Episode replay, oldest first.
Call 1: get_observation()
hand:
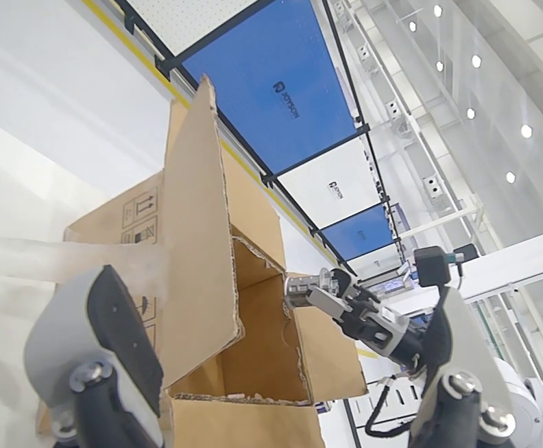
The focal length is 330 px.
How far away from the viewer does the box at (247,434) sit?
approximately 0.29 meters
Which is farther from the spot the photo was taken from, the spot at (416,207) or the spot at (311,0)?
the spot at (416,207)
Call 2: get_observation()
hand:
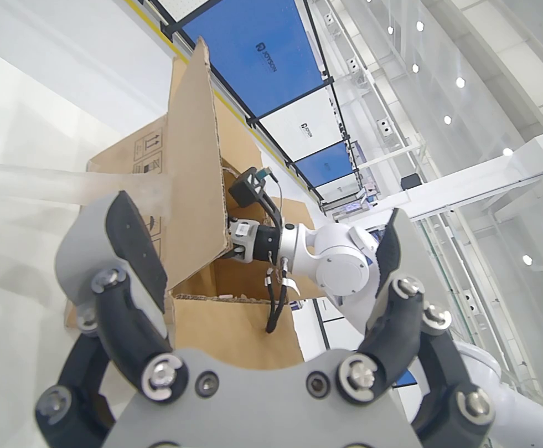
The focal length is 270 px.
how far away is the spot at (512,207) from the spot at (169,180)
approximately 7.36 meters
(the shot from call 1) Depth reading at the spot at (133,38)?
approximately 2.13 meters
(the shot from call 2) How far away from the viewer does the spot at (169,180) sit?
approximately 0.26 meters
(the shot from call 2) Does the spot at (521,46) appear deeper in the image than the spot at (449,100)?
no
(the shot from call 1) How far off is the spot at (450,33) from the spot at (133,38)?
approximately 6.61 meters
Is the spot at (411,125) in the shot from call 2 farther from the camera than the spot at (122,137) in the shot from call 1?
yes
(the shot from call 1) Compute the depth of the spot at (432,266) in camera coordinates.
approximately 0.33 meters
